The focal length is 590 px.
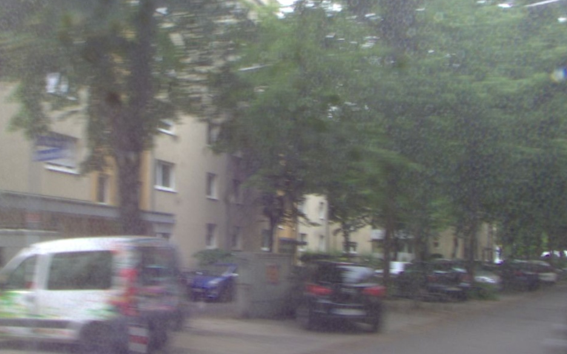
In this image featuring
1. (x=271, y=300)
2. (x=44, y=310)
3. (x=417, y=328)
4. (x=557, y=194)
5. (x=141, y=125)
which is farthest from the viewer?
(x=557, y=194)

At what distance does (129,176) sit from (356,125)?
6.63 meters

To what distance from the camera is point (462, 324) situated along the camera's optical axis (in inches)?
605

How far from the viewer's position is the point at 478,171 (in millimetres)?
24413

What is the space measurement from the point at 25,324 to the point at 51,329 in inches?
20.7

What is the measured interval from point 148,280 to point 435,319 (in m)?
9.84

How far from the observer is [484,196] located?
29965mm

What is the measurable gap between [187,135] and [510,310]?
17.6 meters

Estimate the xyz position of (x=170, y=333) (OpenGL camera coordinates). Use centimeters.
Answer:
(-166, -222, -851)

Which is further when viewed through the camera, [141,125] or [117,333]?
[141,125]

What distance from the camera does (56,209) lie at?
19.6m

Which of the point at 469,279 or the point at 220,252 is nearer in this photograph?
the point at 469,279

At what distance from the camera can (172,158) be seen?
29718 millimetres

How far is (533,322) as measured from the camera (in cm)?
1667

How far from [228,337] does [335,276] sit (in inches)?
108

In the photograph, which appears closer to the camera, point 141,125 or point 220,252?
point 141,125

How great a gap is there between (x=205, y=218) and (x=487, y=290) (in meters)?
15.1

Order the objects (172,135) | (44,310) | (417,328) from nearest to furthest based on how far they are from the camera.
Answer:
(44,310)
(417,328)
(172,135)

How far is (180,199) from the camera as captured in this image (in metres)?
30.2

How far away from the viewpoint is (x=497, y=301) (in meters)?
23.4

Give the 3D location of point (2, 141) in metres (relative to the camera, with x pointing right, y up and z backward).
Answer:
(-9.48, 1.22, -19.14)

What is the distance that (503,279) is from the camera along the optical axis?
97.7 ft

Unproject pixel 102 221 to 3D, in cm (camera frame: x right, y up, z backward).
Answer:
(-755, -171, -2401)
